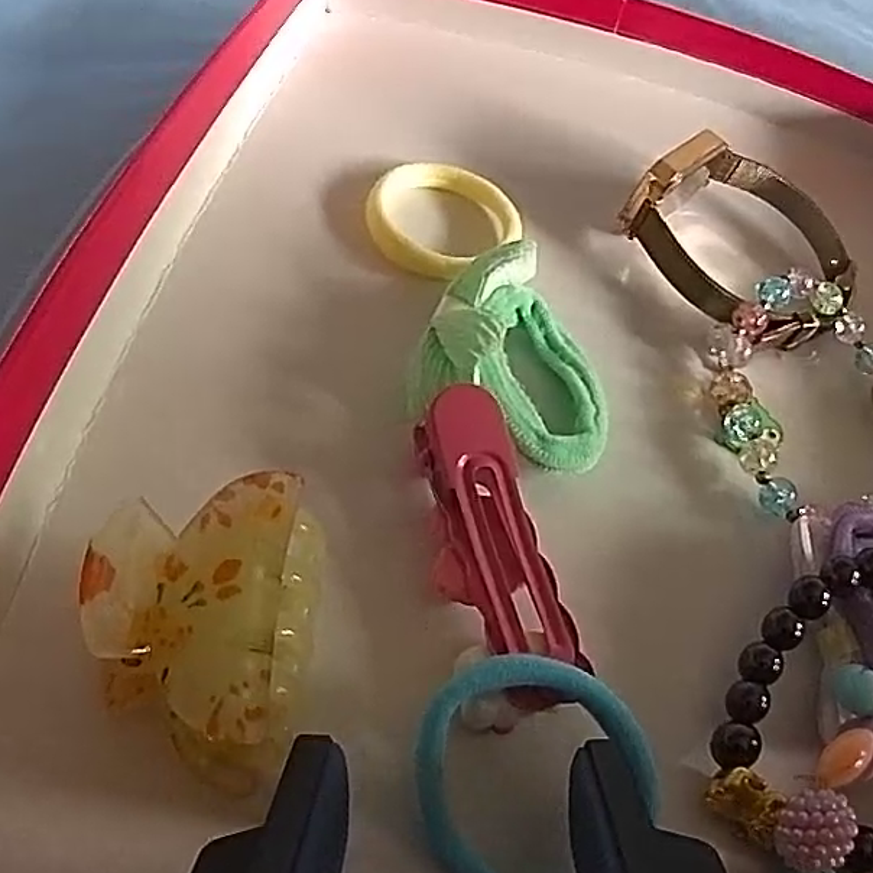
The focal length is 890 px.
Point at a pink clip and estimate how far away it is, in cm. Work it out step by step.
Location: (493, 570)
Edges: (432, 400), (522, 652)
Size in the image = √((522 − 432)² + (652 − 400)²) = 268 px
Real size ≈ 4.5 cm
Depth = focal length × real size / size in the image = 890 × 4.5 / 268 = 14.9 cm
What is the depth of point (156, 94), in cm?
23.6
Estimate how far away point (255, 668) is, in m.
0.114
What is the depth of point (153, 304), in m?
0.173
